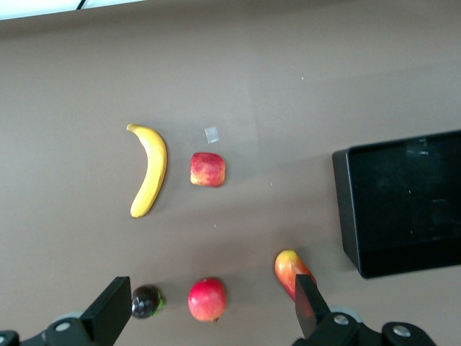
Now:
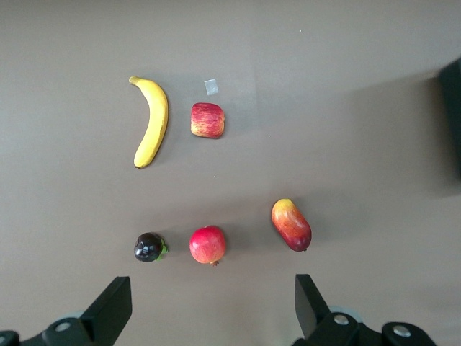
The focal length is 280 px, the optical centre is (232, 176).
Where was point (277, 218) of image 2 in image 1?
[281, 271]
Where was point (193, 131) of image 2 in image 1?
[193, 182]
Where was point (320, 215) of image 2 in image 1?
[326, 266]
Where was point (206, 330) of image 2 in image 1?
out of view
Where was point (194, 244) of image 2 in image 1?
[193, 300]
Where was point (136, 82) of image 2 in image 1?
[134, 130]
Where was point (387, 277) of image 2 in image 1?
hidden
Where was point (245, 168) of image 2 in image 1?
[246, 217]
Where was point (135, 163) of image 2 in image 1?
[132, 214]
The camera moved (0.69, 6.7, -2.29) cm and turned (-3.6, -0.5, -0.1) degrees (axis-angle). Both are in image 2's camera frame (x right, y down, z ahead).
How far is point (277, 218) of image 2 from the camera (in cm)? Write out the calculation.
In image 1: (281, 271)
Lens distortion: small
Corrected for the turn = (281, 271) rotated by (3.6, 0.5, 0.1) degrees = (282, 252)
Parallax in y = 252 - 218 = 34 px
Pixels from centre = 252 - 176 = 76 px
Depth = (focal length * move down - pixels from centre * move ahead) / parallax = (280 * 6.7 - 76 * (-2.29)) / 34 = (1876 - (-174.04)) / 34 = 2050.04 / 34 = 60.3 cm
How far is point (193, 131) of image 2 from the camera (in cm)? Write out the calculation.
In image 1: (193, 182)
Lens distortion: small
Corrected for the turn = (193, 182) rotated by (3.6, 0.5, 0.1) degrees = (195, 164)
Parallax in y = 164 - 131 = 33 px
Pixels from centre = 164 - 176 = -12 px
Depth = (focal length * move down - pixels from centre * move ahead) / parallax = (280 * 6.7 - (-12) * (-2.29)) / 33 = (1876 - 27.48) / 33 = 1848.52 / 33 = 56.0 cm
